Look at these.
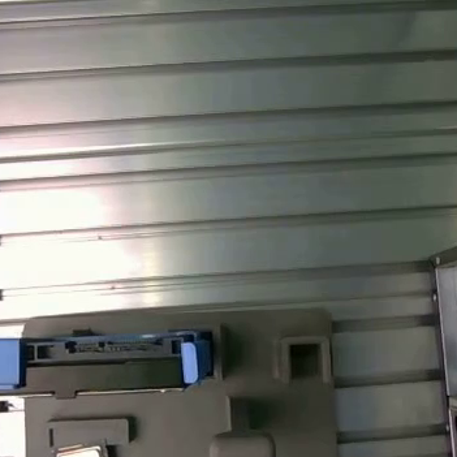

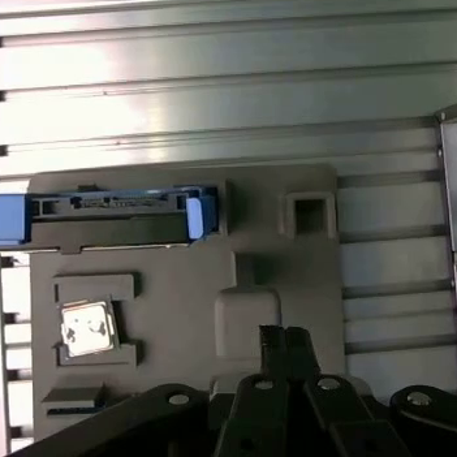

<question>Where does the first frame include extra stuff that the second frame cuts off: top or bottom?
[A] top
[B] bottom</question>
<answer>A</answer>
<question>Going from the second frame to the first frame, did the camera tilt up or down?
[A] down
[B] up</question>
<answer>B</answer>
